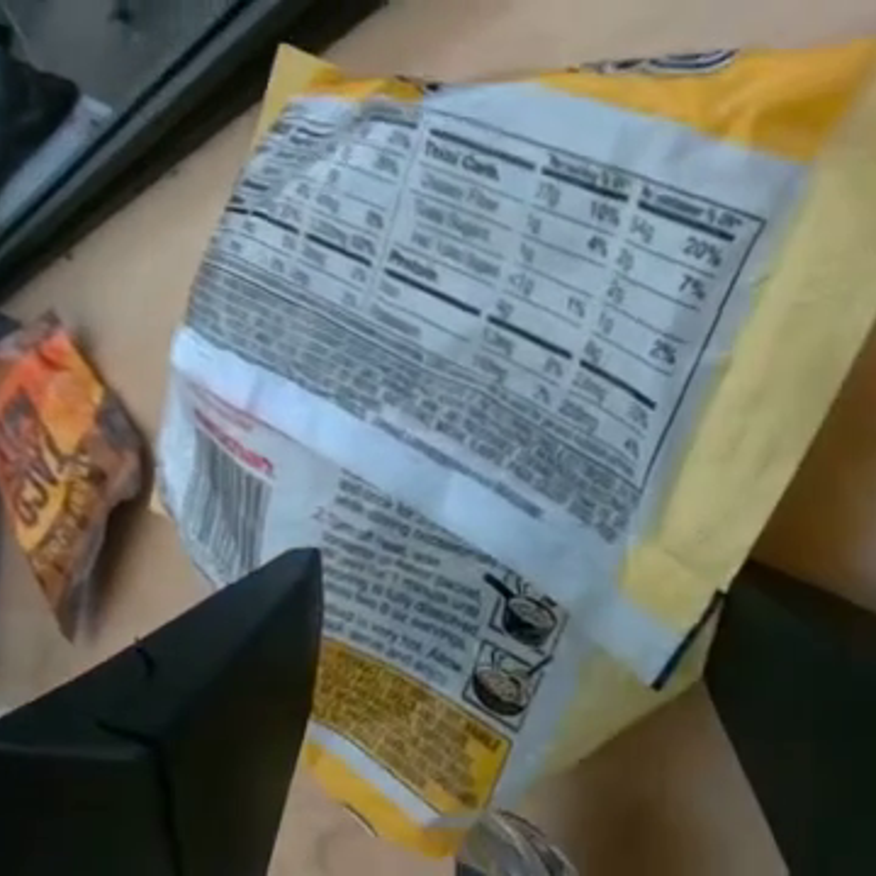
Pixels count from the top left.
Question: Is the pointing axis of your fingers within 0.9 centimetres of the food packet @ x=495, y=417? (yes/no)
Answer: No.

